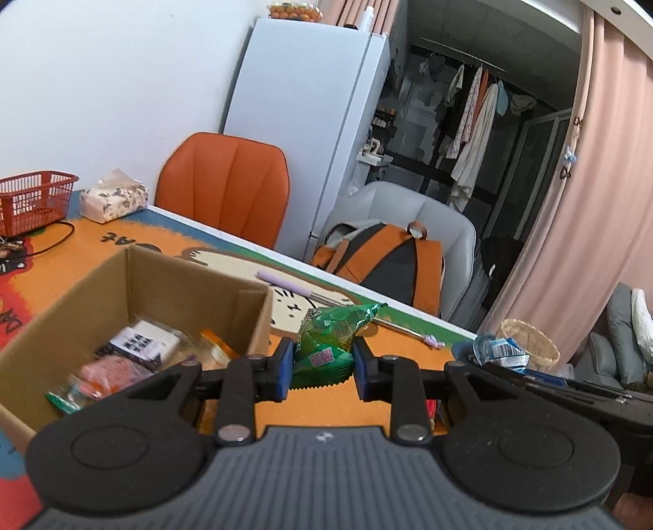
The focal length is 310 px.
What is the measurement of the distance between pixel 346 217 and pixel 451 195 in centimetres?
190.6

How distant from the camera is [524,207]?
7.173 feet

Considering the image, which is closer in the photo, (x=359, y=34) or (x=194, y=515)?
(x=194, y=515)

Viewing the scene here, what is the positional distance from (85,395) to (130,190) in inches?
19.75

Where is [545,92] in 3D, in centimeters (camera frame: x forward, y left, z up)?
(192.9, -212.0, 171.4)

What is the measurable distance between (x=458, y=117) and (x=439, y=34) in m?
0.874

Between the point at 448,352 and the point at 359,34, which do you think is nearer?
the point at 448,352

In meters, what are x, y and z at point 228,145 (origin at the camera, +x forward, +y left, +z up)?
(1.025, 0.353, 0.472)

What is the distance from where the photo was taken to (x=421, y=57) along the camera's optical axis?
2.404m

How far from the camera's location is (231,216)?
1.062m

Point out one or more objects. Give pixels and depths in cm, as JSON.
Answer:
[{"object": "open cardboard box", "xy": [196, 281], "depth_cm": 26.1}, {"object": "green snack packet", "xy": [333, 338], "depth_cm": 13.9}]

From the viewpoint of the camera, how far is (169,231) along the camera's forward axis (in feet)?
1.737

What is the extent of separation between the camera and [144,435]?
0.052m

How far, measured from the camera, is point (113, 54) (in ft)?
1.611

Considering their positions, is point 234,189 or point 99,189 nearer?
point 99,189

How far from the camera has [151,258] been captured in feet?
0.826

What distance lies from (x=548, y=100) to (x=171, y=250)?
10.999 feet

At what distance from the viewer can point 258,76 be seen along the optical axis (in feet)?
3.230
